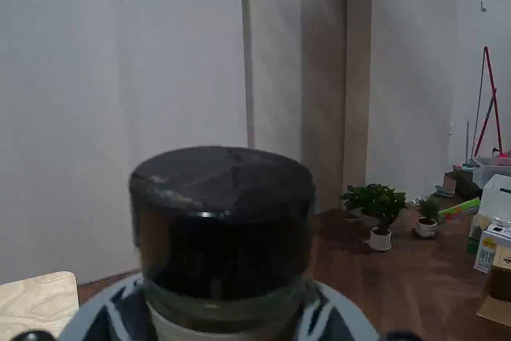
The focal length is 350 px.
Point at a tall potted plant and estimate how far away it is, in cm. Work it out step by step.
Pixel: (378, 201)
Edge pixels: (343, 204), (393, 222)
Size in pixels = sqrt((393 - 343)**2 + (222 - 204)**2) = 53 px
True size ~ 28.9 cm
Depth = focal length * true size / size in pixels = 350 * 28.9 / 53 = 190.8 cm
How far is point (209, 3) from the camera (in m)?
1.380
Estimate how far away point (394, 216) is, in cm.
172.9
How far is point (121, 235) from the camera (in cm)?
164.9
